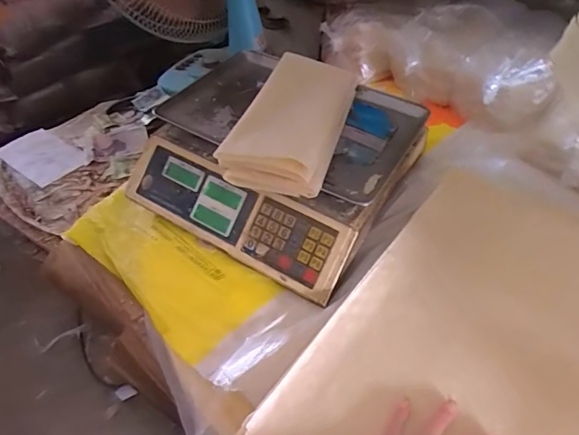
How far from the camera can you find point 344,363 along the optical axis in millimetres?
445

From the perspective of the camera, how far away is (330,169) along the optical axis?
53.0 centimetres

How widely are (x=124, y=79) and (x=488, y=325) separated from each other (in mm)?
1502

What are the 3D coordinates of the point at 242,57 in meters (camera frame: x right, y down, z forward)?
(-0.077, -0.260, 0.680)

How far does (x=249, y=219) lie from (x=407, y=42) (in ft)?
1.65

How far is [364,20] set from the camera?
800mm

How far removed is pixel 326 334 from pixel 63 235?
450 mm

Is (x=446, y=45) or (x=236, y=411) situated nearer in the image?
(x=236, y=411)

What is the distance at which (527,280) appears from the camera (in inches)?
19.40

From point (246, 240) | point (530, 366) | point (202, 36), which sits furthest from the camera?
point (202, 36)

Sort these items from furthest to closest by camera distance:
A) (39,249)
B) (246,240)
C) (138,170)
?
(39,249)
(138,170)
(246,240)

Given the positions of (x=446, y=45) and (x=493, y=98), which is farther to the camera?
(x=446, y=45)

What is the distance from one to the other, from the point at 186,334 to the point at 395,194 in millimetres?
344

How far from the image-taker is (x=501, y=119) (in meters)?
0.69

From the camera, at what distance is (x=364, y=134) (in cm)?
58.3

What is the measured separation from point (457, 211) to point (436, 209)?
2.7 cm

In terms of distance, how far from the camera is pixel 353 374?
1.442 ft

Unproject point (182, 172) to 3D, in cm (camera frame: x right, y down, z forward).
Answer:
(-14.5, -6.1, 57.7)

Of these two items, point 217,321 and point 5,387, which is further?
point 5,387

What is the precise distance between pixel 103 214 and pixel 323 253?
14.47 inches

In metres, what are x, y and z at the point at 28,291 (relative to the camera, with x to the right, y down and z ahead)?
(-0.676, 0.190, 1.119)

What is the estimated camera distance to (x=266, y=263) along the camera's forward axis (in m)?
0.53

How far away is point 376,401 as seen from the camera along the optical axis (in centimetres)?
42.3
